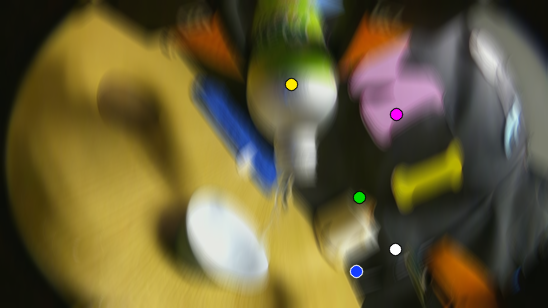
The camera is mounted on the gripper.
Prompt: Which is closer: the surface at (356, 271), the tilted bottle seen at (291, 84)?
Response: The tilted bottle seen at (291, 84)

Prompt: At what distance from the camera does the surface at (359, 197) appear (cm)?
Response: About 48.8 centimeters

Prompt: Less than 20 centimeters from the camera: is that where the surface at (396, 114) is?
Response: No

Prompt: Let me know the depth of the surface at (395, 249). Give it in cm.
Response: About 45.4 centimeters

